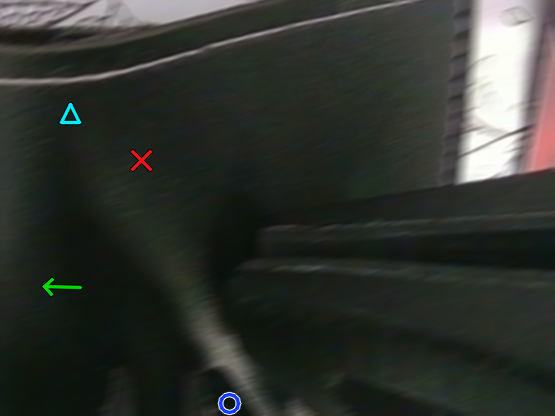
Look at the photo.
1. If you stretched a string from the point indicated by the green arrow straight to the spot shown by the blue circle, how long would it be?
About 2.5 centimeters apart.
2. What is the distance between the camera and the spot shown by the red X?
It's 8.0 centimeters away.
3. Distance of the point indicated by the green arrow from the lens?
I'd say 7.9 centimeters.
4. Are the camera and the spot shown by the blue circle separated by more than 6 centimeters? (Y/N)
Y
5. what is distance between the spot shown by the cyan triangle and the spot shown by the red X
Estimated: 1.1 centimeters.
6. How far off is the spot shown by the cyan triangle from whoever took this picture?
7.3 centimeters, roughly.
